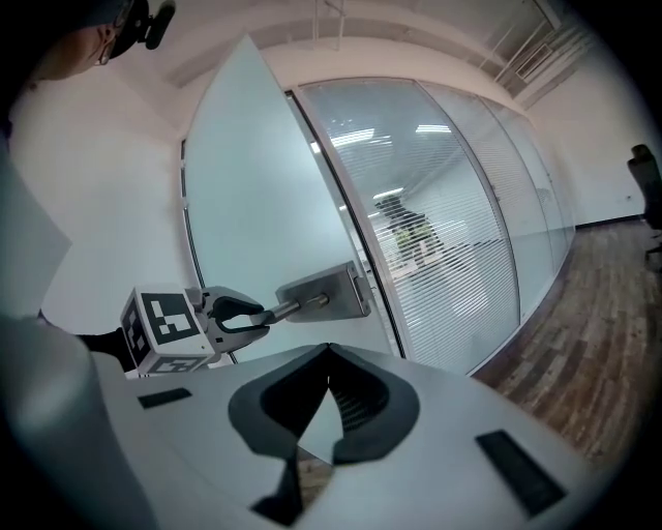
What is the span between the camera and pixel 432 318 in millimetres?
717

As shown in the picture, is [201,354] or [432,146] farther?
[432,146]

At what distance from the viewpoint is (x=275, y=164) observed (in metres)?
0.730

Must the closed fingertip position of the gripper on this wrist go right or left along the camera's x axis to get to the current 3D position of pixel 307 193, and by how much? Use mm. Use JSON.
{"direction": "left", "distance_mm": 108}

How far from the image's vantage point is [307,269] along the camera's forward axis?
0.714m

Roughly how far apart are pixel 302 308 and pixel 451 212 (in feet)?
3.220

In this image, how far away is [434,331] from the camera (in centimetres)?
71.3

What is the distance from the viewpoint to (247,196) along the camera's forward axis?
71.5 centimetres

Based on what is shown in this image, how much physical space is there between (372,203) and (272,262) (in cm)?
56.1

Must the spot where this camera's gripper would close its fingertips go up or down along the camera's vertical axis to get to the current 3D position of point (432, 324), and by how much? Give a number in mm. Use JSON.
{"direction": "down", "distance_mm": 259}

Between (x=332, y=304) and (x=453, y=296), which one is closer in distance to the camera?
(x=332, y=304)

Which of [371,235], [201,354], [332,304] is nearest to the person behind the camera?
[201,354]

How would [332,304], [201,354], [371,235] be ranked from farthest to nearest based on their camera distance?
1. [371,235]
2. [332,304]
3. [201,354]

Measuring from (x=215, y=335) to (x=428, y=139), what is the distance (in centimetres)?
136.1

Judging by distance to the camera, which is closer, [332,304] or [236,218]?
[332,304]

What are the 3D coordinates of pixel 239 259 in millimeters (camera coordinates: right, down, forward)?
(-448, -32, 701)

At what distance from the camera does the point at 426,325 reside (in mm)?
713

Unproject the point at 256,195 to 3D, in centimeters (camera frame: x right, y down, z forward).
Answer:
(-38.4, -36.2, 71.7)

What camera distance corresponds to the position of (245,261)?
0.703 m

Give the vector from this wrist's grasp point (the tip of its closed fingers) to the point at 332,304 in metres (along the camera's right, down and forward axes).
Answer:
(0.009, -0.001, 0.097)

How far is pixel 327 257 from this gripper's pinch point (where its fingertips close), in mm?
620

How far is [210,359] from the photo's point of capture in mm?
125

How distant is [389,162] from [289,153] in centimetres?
55.6

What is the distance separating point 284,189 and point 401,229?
61.7 centimetres

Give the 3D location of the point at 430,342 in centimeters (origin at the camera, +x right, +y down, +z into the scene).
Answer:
(53.7, 41.1, 70.9)

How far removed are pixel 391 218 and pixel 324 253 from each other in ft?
1.223

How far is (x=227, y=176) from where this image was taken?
715 mm
